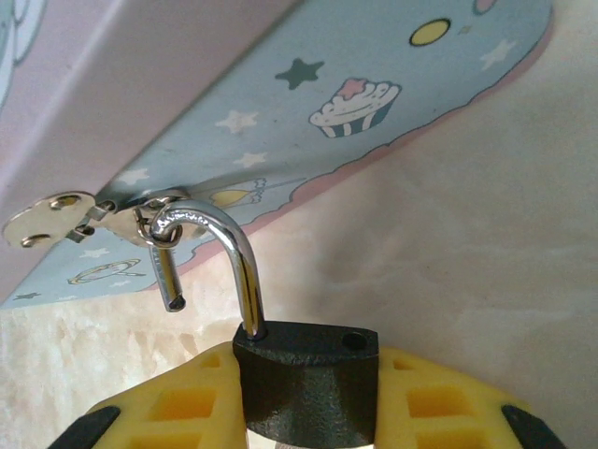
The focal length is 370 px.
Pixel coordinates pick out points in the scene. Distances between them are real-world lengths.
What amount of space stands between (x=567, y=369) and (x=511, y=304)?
0.049 ft

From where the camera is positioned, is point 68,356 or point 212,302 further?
point 68,356

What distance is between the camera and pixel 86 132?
0.053 metres

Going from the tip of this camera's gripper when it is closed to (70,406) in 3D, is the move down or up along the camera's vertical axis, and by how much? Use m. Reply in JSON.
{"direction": "down", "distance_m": 0.071}

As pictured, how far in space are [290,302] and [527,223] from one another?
2.67 inches

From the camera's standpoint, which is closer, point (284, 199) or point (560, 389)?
point (560, 389)

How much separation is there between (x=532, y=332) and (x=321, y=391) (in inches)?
1.77

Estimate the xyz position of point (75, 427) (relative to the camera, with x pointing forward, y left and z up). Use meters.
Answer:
(0.058, 0.036, -0.031)

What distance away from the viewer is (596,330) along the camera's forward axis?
0.069 meters

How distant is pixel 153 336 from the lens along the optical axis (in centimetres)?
16.2

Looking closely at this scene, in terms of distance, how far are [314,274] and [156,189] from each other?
0.052 meters

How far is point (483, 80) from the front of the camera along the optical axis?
76 mm

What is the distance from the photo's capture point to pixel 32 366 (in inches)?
10.15

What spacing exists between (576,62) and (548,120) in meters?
0.011

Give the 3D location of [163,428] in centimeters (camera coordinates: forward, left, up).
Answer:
(5.8, 2.2, -3.2)

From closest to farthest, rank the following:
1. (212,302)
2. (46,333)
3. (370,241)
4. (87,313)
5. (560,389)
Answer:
1. (560,389)
2. (370,241)
3. (212,302)
4. (87,313)
5. (46,333)

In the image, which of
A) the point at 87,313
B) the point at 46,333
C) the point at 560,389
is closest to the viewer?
the point at 560,389

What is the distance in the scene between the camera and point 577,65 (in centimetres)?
7.1

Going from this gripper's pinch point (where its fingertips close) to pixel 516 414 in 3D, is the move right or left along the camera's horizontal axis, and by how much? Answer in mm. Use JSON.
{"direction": "right", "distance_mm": 36}

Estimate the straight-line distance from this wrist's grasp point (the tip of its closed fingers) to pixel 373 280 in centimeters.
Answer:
2.9

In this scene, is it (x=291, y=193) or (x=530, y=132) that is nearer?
(x=530, y=132)

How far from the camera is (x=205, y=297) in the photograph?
0.140m

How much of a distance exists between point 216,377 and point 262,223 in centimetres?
5.4

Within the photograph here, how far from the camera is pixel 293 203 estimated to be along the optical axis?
0.108 metres

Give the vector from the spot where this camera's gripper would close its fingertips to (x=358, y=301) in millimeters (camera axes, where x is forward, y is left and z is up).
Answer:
(7, -15, 15)

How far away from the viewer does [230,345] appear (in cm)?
8.9

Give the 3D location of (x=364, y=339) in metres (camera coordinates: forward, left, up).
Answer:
(0.081, -0.015, -0.024)
